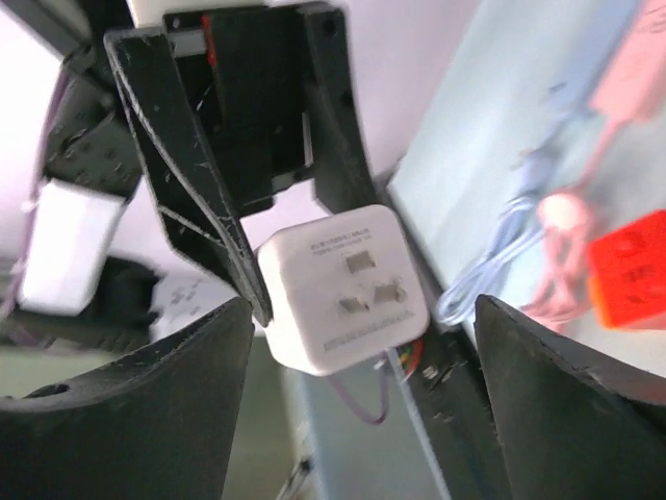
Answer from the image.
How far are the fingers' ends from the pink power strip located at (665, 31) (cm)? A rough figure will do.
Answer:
35
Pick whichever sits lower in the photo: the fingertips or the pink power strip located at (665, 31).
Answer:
the fingertips
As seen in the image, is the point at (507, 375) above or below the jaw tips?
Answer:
below
